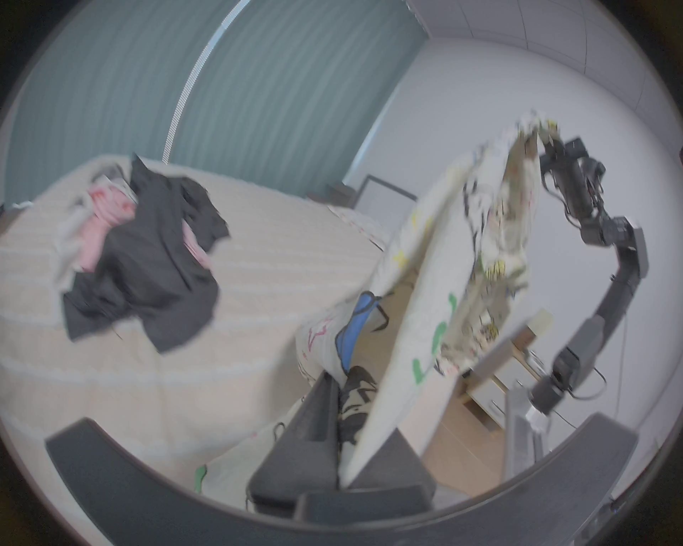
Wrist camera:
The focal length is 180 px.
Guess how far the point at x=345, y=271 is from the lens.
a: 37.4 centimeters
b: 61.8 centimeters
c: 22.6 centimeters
b: 61.8 centimeters
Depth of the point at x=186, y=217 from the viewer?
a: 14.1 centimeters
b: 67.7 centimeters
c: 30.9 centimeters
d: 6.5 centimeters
c: 30.9 centimeters
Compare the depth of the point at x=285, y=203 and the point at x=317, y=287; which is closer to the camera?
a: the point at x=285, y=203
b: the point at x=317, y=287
b: the point at x=317, y=287
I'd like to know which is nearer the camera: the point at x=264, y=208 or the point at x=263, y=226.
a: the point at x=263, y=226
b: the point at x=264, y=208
a: the point at x=263, y=226
